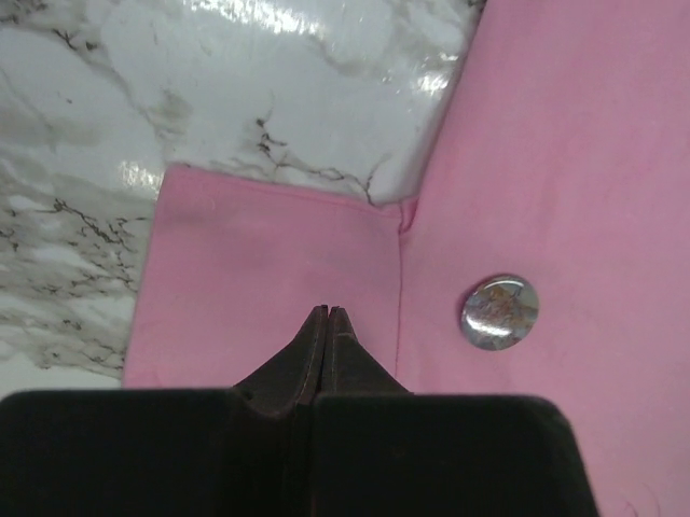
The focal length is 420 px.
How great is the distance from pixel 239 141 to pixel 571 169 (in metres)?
0.155

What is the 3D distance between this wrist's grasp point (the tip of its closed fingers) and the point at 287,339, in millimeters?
70

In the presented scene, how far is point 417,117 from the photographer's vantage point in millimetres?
182

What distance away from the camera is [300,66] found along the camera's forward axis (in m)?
0.167

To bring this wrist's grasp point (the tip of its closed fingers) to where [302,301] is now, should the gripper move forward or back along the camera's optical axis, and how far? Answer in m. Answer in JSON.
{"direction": "forward", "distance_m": 0.058}

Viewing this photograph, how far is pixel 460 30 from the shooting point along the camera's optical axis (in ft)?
0.557

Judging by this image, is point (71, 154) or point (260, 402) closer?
point (260, 402)

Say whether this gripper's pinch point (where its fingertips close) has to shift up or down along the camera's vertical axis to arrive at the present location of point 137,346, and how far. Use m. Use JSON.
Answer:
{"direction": "down", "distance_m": 0.022}

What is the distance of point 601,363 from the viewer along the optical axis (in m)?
0.256

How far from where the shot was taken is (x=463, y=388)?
249 millimetres

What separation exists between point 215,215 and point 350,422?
6.69 inches

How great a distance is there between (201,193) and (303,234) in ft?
0.159

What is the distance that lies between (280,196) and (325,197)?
20 mm

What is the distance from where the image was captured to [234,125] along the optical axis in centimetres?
17.3

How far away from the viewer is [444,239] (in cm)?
20.7

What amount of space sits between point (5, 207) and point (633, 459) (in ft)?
1.325

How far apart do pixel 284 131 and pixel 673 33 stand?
17.4 cm

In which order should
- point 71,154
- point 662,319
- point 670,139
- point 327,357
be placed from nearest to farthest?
1. point 327,357
2. point 71,154
3. point 670,139
4. point 662,319

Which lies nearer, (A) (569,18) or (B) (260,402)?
(B) (260,402)

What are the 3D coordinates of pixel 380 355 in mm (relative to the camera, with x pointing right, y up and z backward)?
(17, -50, -227)

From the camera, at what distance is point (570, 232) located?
0.703 feet

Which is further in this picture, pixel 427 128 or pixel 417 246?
pixel 417 246

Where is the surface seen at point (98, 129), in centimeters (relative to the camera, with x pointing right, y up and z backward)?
(-10.0, 5.4, -16.7)

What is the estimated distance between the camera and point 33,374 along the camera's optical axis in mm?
209

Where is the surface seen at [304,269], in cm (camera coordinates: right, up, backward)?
(-2.1, -0.3, -20.3)

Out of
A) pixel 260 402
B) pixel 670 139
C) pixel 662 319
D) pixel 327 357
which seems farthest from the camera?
pixel 662 319

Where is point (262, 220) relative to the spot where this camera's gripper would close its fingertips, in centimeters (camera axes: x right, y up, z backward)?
(-3.2, 3.8, -4.2)
